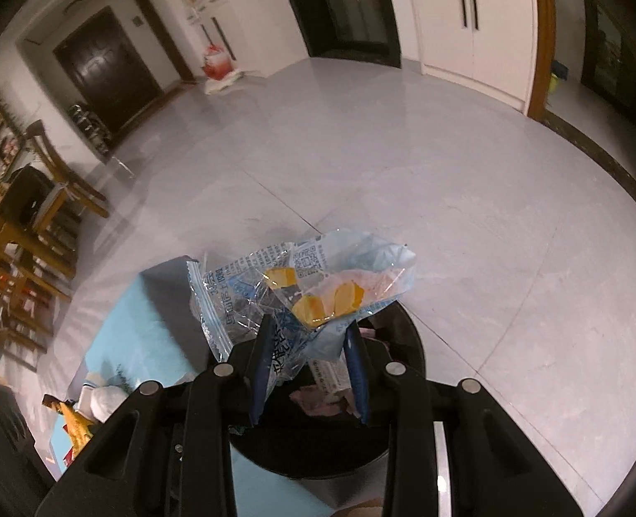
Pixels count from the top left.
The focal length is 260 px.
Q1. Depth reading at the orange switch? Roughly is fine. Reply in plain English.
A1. The camera can't see the orange switch from here.

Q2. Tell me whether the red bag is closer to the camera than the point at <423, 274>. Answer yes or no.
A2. No

